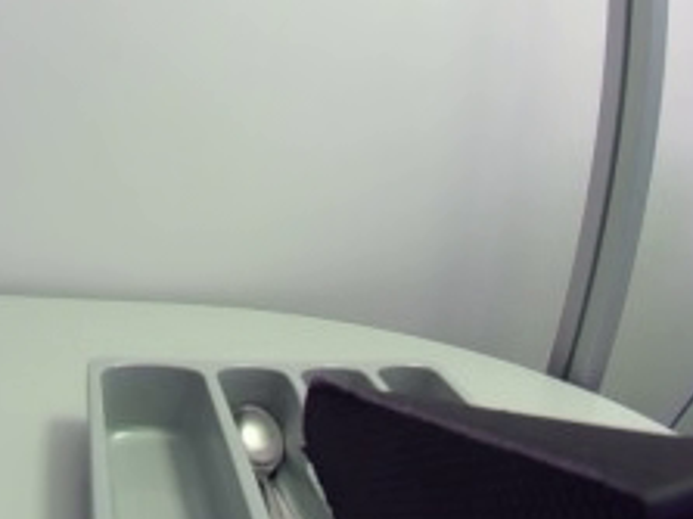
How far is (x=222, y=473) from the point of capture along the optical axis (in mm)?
423

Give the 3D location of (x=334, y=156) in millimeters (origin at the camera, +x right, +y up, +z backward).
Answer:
(-13, 121, -844)

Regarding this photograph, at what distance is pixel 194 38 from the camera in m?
0.742

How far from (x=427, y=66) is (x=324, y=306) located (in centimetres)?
32.3

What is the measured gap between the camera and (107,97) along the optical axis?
725 mm

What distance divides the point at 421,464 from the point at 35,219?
744 mm

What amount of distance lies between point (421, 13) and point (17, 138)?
1.654ft

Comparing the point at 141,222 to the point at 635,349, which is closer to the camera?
the point at 141,222

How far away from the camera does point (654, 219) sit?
105.7 cm

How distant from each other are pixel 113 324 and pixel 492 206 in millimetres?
522

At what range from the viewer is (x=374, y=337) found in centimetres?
79.9

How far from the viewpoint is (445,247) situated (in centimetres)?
93.8

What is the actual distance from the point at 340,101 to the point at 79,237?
345 millimetres

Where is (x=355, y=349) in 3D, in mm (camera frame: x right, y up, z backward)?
(12, -94, -748)

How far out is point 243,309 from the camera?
81.6 cm

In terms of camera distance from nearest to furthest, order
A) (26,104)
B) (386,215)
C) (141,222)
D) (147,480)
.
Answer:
(147,480)
(26,104)
(141,222)
(386,215)

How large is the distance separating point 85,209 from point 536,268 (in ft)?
2.062

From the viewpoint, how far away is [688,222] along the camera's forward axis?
109.3 cm

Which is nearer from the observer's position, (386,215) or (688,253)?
(386,215)

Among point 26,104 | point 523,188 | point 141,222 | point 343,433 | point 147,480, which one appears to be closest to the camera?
point 343,433

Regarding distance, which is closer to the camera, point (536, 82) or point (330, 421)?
point (330, 421)

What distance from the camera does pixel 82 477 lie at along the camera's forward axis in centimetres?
43.9

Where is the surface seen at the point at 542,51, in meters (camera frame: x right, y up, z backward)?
(0.281, 0.268, -0.914)
